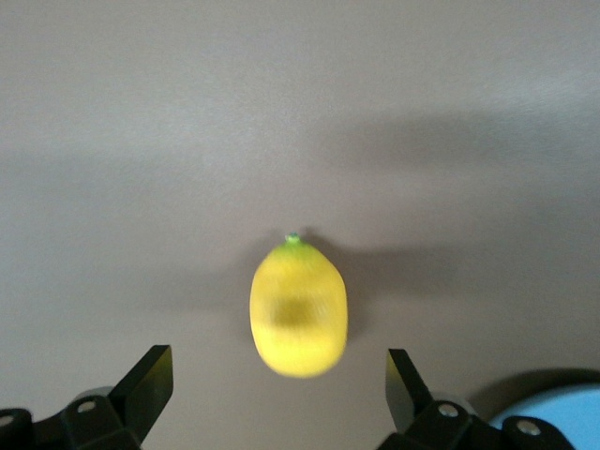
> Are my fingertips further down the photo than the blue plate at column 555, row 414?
no
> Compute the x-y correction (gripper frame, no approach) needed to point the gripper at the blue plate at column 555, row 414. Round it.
right: 19 cm, then down: 8 cm
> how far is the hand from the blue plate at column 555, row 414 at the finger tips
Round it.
around 22 cm
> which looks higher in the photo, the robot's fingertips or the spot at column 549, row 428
the robot's fingertips
